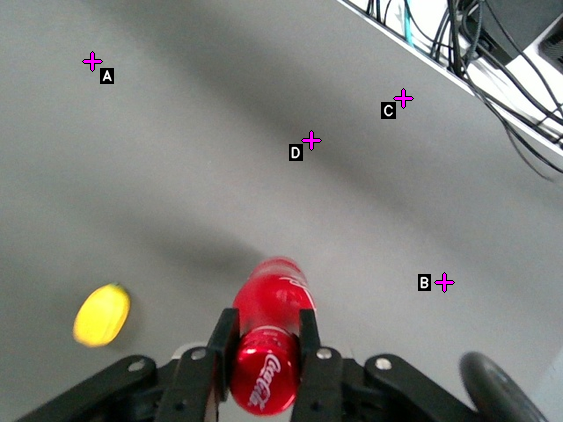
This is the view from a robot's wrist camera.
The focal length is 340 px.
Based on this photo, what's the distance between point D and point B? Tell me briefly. Roughly 26.6 centimeters in a straight line.
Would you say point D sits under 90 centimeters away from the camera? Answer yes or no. Yes.
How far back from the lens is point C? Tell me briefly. Looks like 46.0 centimeters.
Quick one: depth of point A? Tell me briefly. Close to 45.4 centimeters.
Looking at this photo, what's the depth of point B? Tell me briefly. Looks like 46.3 centimeters.
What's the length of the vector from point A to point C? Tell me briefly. Looks like 42.4 centimeters.
